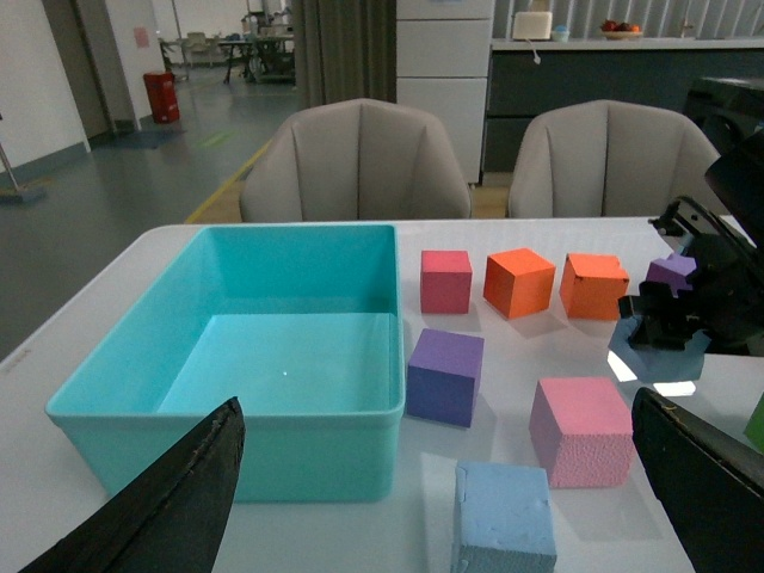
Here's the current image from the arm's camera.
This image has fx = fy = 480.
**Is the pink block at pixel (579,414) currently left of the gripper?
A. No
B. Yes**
A. No

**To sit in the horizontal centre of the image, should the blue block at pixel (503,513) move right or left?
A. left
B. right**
A. left

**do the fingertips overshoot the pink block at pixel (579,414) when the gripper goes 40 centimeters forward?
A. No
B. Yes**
B. Yes

